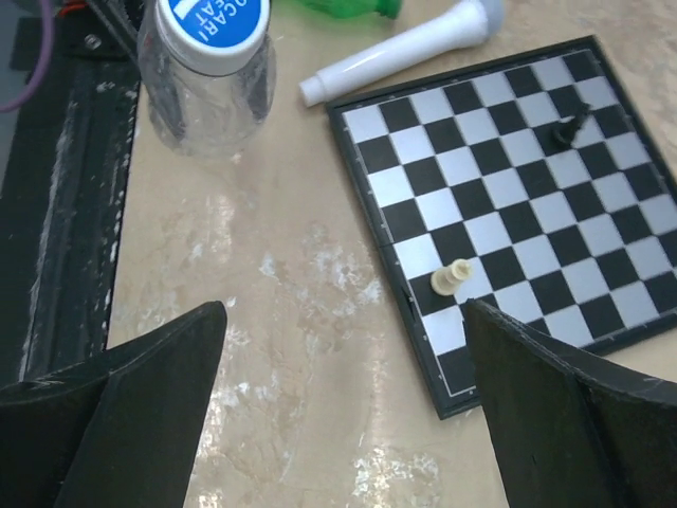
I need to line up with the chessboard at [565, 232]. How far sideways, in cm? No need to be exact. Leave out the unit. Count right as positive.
21
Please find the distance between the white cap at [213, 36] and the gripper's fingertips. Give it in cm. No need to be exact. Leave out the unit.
9
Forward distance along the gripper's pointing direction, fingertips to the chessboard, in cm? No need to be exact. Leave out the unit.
19
